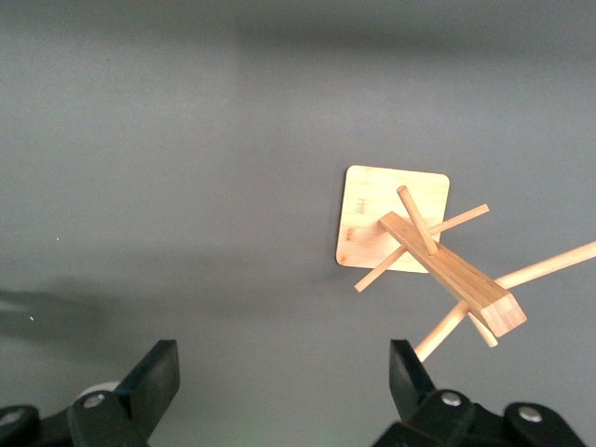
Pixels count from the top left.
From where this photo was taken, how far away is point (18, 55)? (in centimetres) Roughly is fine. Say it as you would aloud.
fifty-three centimetres
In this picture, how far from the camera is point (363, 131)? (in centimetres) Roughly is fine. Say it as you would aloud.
fifty-five centimetres
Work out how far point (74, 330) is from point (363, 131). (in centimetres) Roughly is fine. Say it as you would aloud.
fifty-eight centimetres
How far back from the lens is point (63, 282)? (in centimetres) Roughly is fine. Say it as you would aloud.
fifty-nine centimetres
